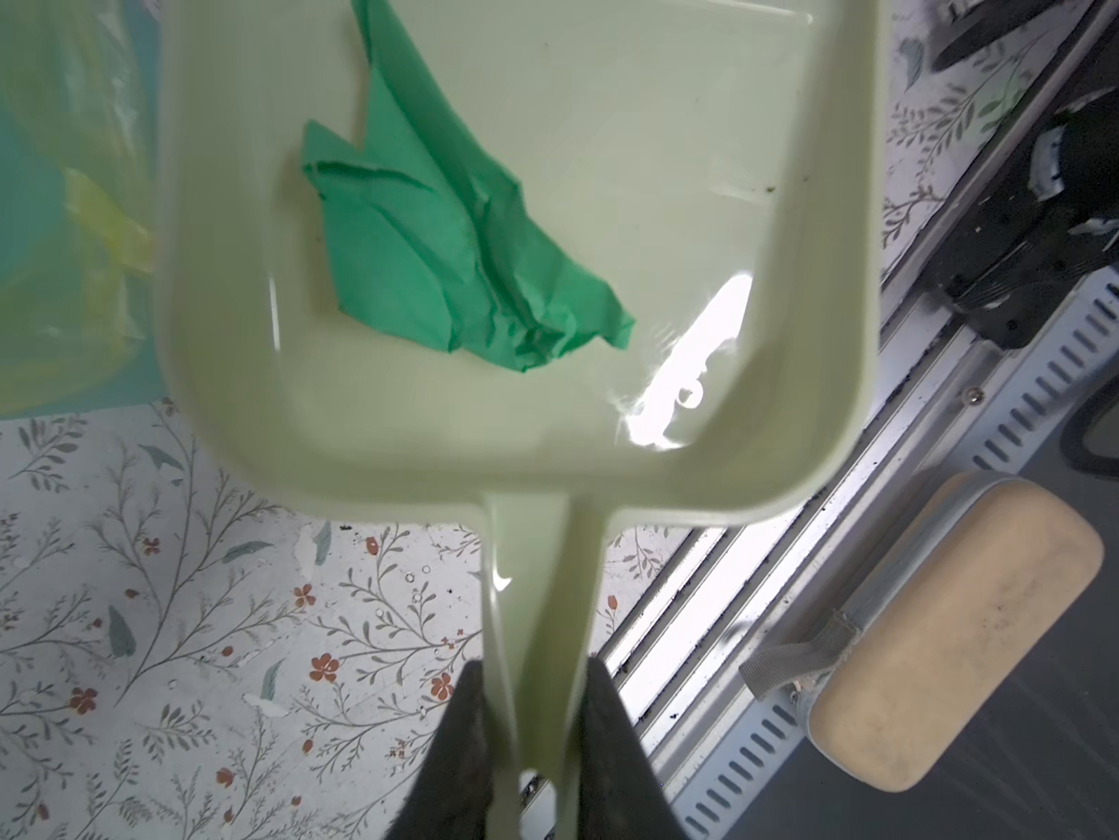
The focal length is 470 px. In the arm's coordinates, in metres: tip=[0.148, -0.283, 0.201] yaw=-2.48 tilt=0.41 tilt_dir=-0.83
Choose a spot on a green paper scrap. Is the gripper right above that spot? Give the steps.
Green paper scrap: at (449, 272)
Where the gripper would land: (528, 690)
Gap right in the picture: about -0.017 m
Gap up in the picture: about 0.079 m
Picture right, in the arm's axes = (cos(yaw), sin(yaw)) = (cos(-2.48), sin(-2.48)) = (-0.789, -0.614)
Picture up, in the arm's axes = (-sin(yaw), cos(yaw)) = (0.614, -0.789)
Move = gap right * picture right + gap up * picture up = -0.017 * (-0.789, -0.614) + 0.079 * (0.614, -0.789) = (0.062, -0.052) m
Target = tip + move = (0.148, -0.283) + (0.062, -0.052) = (0.210, -0.335) m
Length of the move = sqrt(0.062^2 + (-0.052)^2) = 0.081 m
Lined up (within 0.02 m)? 0.081 >= 0.02, so no
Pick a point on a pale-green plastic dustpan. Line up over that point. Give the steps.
Pale-green plastic dustpan: at (682, 124)
Where the gripper would land: (528, 690)
Gap right in the picture: about 0.033 m
Gap up in the picture: about 0.109 m
Picture right, in the arm's axes = (cos(yaw), sin(yaw)) = (cos(-2.48), sin(-2.48)) = (-0.789, -0.614)
Picture up, in the arm's axes = (-sin(yaw), cos(yaw)) = (0.614, -0.789)
Move = gap right * picture right + gap up * picture up = 0.033 * (-0.789, -0.614) + 0.109 * (0.614, -0.789) = (0.041, -0.106) m
Target = tip + move = (0.148, -0.283) + (0.041, -0.106) = (0.189, -0.389) m
Length of the move = sqrt(0.041^2 + (-0.106)^2) = 0.114 m
Lined up to begin with (within 0.02 m)? 0.114 >= 0.02, so no
